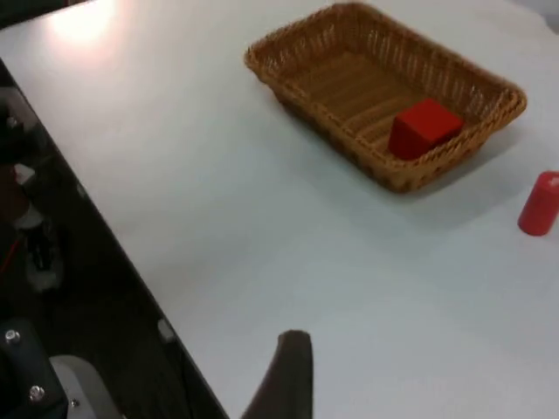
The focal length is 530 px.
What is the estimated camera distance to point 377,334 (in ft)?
1.44

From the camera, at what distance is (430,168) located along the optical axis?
1.634 feet

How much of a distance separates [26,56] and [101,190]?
33.0 cm

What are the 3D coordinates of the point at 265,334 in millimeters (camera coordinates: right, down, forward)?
(-10, 92, 443)

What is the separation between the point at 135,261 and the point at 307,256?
0.16 m

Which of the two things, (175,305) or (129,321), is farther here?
(129,321)

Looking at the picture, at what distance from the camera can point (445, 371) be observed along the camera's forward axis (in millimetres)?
416

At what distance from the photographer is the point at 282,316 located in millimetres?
455

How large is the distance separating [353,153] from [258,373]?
25.2 cm

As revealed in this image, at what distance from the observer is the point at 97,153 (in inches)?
24.10

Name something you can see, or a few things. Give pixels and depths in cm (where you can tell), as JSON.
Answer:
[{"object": "basket", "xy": [297, 83]}, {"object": "cylinder", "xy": [539, 203], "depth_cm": 48.1}]

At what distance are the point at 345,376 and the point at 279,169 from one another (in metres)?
0.25

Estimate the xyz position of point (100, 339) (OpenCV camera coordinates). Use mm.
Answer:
(-436, 280, 1311)

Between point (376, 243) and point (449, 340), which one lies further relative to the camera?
point (376, 243)

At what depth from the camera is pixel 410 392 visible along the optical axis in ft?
1.33

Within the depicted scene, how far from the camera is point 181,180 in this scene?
0.58 m

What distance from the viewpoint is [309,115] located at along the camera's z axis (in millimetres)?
593

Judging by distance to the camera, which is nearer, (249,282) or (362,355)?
(362,355)
